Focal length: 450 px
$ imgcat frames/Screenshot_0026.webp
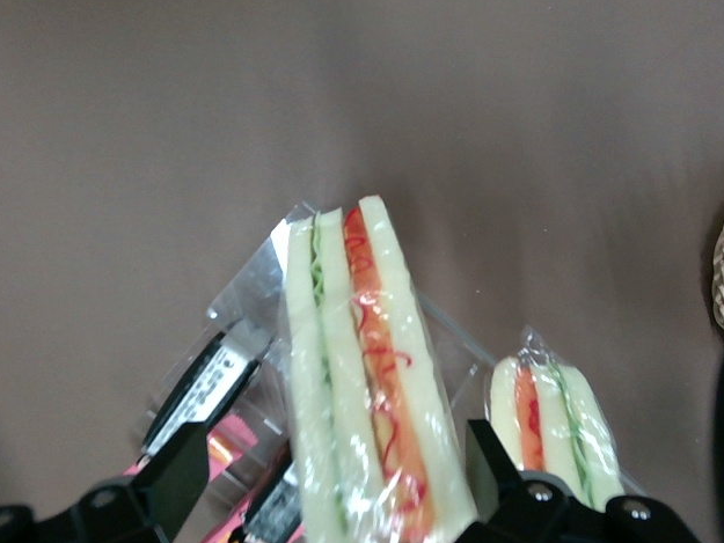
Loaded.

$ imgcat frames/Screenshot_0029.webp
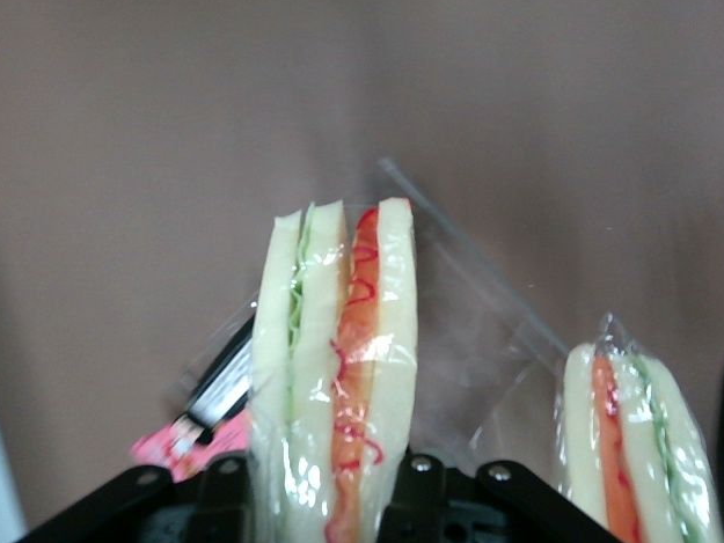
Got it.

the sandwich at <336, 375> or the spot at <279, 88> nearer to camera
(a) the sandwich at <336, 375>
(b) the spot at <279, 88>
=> a
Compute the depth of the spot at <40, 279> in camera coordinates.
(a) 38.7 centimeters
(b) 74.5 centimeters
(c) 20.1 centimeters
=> a
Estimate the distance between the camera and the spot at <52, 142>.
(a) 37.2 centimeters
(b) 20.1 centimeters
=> a
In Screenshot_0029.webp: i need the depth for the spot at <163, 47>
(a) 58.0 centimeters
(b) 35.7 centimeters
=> b
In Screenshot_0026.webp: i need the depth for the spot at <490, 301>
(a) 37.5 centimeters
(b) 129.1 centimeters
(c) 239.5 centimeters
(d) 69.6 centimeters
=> a
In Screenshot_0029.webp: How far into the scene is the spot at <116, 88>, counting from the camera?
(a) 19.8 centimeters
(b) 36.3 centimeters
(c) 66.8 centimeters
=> b
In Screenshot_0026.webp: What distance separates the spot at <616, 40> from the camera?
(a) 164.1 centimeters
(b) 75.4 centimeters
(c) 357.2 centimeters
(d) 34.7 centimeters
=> d
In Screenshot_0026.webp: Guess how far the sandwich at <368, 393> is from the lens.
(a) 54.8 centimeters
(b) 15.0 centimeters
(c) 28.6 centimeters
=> b
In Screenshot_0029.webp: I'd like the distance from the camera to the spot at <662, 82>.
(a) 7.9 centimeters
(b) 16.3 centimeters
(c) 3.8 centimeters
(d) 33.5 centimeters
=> d
